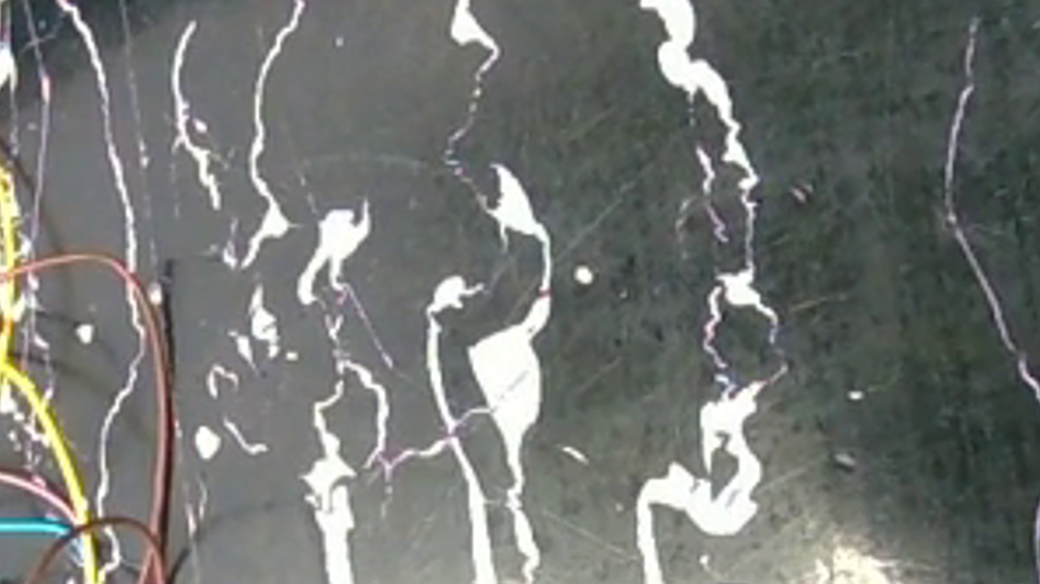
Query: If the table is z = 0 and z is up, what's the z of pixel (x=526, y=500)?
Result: About 0.0 inches.
